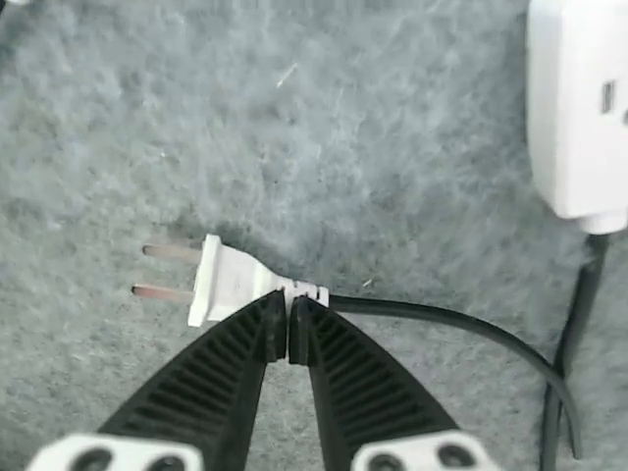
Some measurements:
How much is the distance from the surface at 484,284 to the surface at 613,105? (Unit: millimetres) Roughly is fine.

About 60 mm

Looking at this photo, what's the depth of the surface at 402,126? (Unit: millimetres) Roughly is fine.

About 111 mm

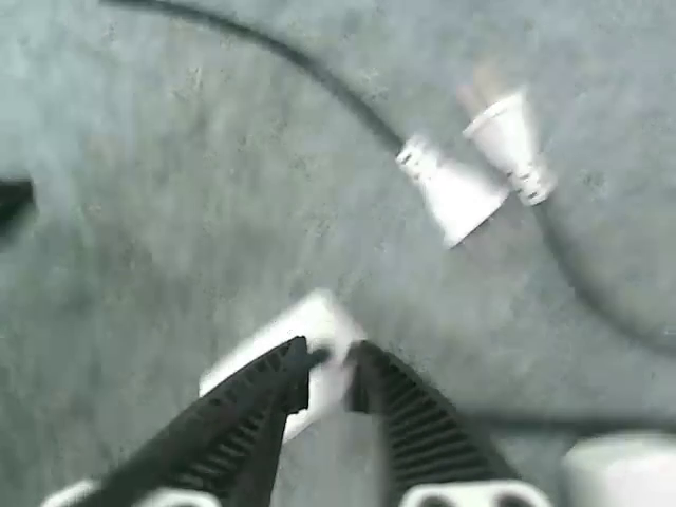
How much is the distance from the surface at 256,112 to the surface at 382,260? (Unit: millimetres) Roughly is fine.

About 69 mm

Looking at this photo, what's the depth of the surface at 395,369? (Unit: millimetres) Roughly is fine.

About 110 mm

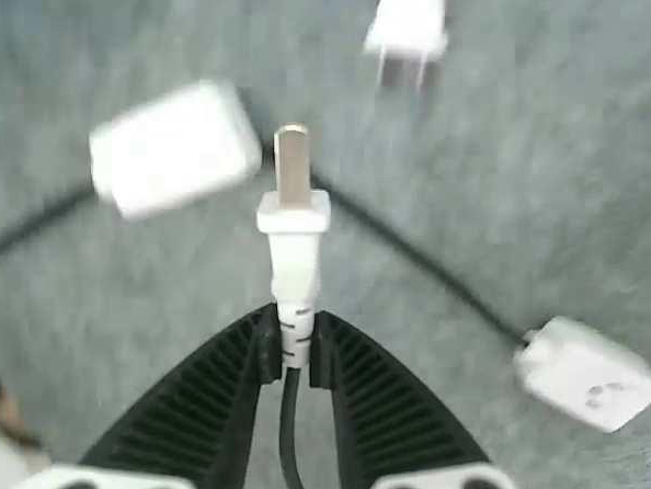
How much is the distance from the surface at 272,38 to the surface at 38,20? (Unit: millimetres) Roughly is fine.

About 75 mm

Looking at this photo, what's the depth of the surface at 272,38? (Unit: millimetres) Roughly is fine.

About 160 mm

